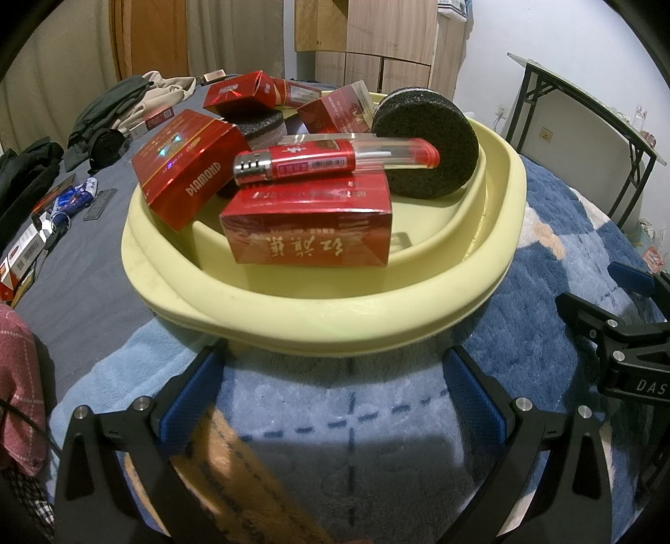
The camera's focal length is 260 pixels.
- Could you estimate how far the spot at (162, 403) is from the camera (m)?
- It's about 0.06 metres away.
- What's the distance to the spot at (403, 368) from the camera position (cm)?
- It's roughly 10 centimetres from the lens.
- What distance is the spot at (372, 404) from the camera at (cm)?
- Somewhere near 9 centimetres.
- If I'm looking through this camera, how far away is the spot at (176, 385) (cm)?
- I'd estimate 7 centimetres.
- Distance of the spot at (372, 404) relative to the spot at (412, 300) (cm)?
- The distance is about 4 centimetres.
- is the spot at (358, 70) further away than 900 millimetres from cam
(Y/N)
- Y
